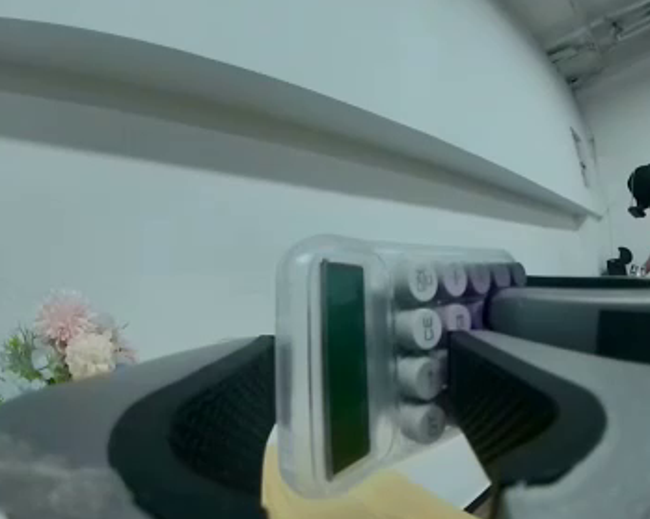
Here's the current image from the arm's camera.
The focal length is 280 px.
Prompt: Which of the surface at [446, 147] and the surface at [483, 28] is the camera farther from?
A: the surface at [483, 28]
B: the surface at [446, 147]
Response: A

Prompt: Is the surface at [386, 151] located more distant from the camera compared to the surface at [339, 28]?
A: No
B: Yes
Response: B

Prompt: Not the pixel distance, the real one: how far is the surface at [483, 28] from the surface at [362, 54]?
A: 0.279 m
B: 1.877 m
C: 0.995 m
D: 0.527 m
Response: C

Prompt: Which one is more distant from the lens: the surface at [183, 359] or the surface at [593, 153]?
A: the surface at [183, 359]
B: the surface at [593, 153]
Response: B

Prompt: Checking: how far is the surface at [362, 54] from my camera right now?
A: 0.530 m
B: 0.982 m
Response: A

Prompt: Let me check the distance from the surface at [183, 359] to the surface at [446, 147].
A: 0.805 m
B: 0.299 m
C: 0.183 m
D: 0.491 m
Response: A

